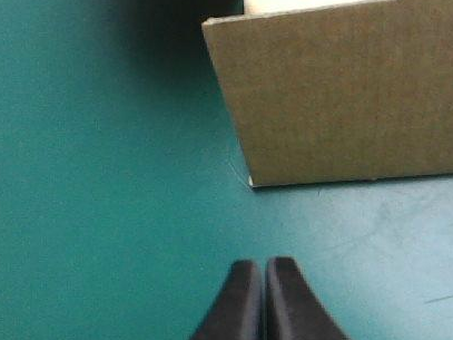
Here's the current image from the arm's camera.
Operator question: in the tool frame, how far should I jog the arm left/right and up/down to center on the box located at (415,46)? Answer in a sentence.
You'd move 0.047 m right and 0.043 m up.
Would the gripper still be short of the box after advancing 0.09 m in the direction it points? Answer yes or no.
no
